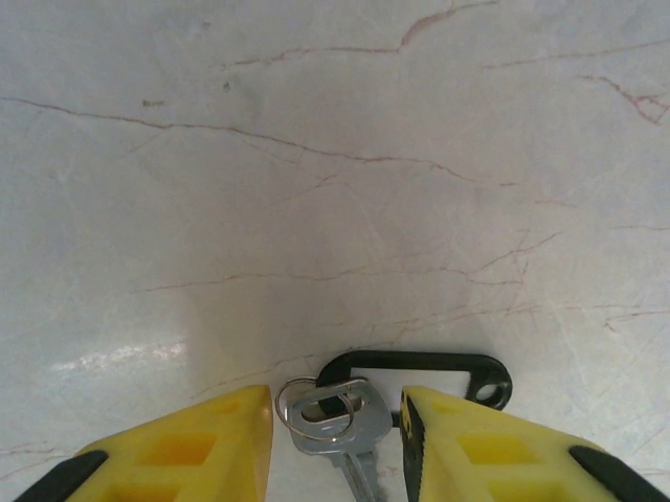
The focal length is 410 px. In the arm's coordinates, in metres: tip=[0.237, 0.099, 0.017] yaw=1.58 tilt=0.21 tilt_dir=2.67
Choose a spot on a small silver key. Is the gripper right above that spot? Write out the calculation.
Small silver key: at (350, 450)
Spot straight below the gripper: (334, 392)
Offset right in the image: about 0.004 m
Offset up in the image: about -0.018 m
Image right, in the arm's axes = (cos(yaw), sin(yaw)) = (cos(1.58), sin(1.58)) = (-0.009, 1.000)
Image up, in the arm's axes = (-sin(yaw), cos(yaw)) = (-1.000, -0.009)
Move = offset right * image right + offset up * image up = 0.004 * (-0.009, 1.000) + (-0.018) * (-1.000, -0.009) = (0.018, 0.004) m
New position = tip + move = (0.237, 0.099) + (0.018, 0.004) = (0.255, 0.103) m
Length of the move = sqrt(0.018^2 + 0.004^2) = 0.018 m
Lined up (within 0.02 m)? 0.018 < 0.02, so yes
